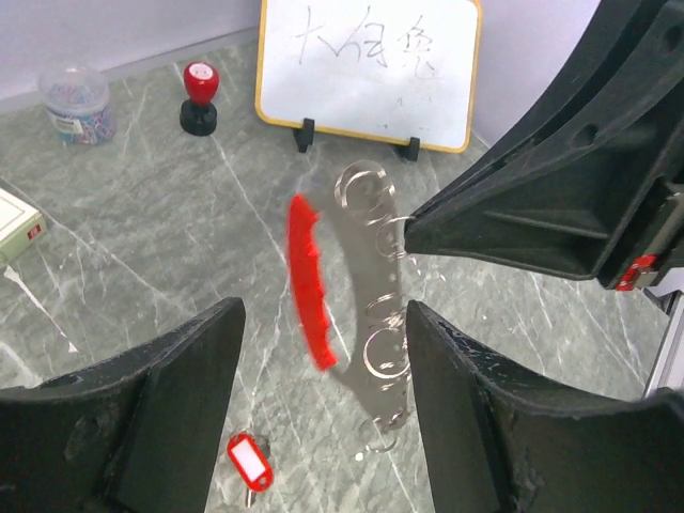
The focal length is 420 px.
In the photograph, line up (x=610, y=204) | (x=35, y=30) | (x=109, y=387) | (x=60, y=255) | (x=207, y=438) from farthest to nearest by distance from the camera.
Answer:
(x=35, y=30) → (x=60, y=255) → (x=610, y=204) → (x=207, y=438) → (x=109, y=387)

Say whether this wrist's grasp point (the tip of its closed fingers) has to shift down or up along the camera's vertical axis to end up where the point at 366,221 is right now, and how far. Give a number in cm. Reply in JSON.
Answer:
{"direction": "up", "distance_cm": 3.6}

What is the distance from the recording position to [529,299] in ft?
1.743

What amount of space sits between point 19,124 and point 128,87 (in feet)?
0.393

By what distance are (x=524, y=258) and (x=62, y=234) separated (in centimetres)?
39.0

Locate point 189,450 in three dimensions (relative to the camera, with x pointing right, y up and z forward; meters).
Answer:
(-0.037, -0.046, 0.101)

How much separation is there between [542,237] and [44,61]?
1.717 ft

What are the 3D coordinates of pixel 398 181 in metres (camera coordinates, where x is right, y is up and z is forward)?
(0.076, 0.103, 0.555)

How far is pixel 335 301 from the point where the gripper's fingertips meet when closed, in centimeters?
29.1

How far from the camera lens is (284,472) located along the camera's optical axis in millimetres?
347

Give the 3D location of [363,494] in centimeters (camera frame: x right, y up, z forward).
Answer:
(2.0, -20.3, 35.8)

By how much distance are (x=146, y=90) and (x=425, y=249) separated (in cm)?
44.8

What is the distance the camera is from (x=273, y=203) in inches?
18.57

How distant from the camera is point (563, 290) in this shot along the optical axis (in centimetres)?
56.0

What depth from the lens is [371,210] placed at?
18.7 centimetres

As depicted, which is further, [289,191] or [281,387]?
[289,191]

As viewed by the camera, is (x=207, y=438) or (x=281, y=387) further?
(x=281, y=387)

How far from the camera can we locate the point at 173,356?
9.1cm

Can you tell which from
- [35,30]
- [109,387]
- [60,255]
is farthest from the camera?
[35,30]

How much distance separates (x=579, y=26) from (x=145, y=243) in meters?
0.600

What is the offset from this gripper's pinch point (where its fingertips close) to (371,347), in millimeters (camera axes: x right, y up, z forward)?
(14, -25, 56)

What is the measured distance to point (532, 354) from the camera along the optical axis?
49.1cm

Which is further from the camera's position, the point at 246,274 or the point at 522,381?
the point at 246,274

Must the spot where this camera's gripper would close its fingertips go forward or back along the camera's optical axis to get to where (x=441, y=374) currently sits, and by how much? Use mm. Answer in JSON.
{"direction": "back", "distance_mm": 49}

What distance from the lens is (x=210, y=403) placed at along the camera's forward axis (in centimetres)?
11.4

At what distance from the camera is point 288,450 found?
0.356m

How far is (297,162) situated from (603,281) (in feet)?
1.305
